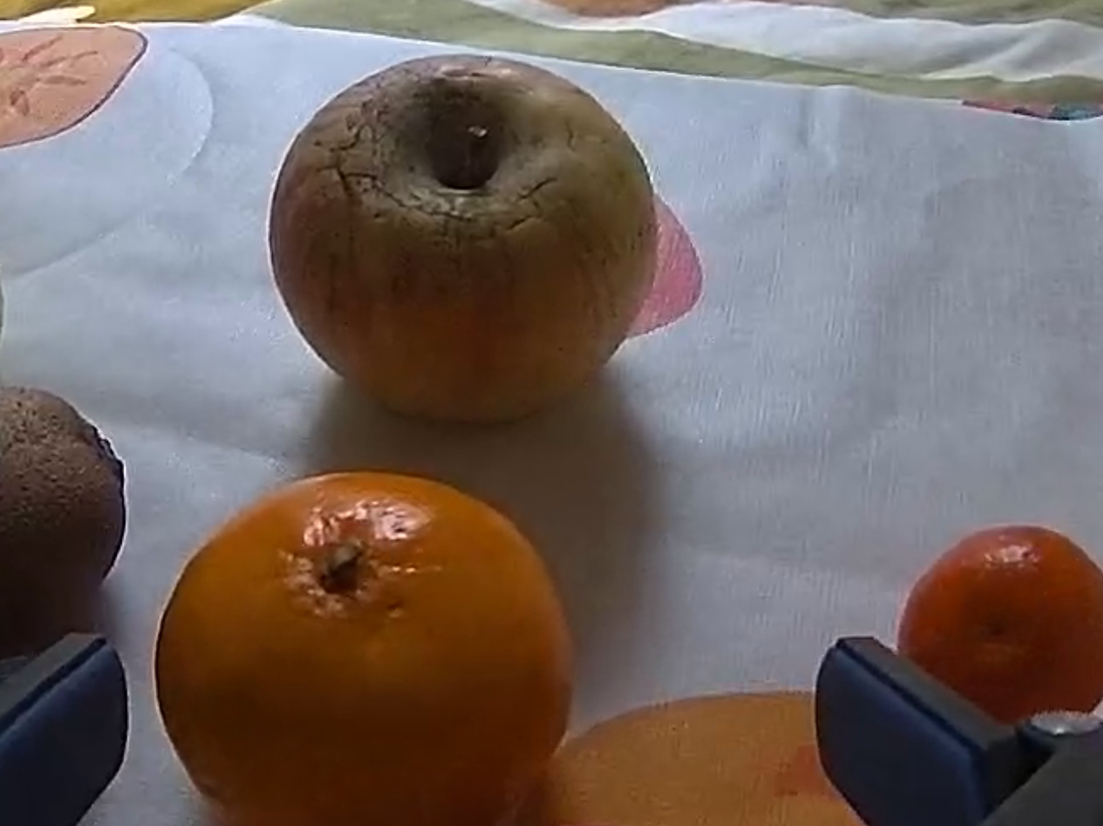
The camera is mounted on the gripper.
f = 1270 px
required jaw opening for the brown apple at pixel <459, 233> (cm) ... 7
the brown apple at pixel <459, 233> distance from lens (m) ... 0.22
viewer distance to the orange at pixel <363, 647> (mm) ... 165
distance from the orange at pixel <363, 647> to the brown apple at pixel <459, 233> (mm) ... 80
